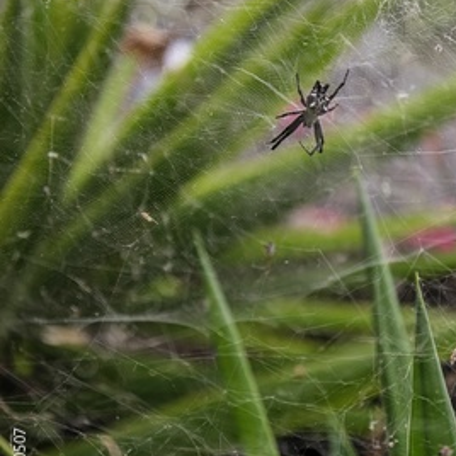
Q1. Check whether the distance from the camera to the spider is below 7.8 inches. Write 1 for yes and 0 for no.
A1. 0

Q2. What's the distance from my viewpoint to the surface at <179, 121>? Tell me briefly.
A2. The camera is 17.3 inches from the surface at <179, 121>.

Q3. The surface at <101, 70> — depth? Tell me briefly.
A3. That's 17.2 inches.

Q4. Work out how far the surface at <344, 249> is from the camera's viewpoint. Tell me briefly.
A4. It's about 17.5 inches away.

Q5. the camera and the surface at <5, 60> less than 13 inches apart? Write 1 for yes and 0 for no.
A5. 0

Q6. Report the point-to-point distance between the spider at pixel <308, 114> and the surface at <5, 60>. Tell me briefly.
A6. They're about 4.0 inches apart.

